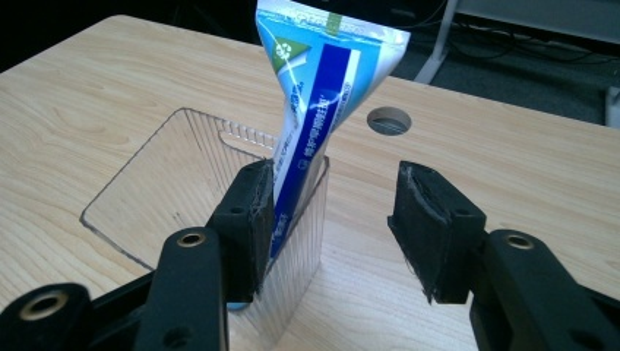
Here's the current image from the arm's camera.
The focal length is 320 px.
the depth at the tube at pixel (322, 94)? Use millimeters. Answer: 123 mm
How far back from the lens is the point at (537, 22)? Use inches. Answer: 49 in
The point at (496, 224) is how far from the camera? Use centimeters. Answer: 27 cm
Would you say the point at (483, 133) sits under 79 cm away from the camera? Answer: yes
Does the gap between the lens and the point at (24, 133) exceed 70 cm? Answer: no
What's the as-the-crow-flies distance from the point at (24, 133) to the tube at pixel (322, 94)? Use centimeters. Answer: 43 cm
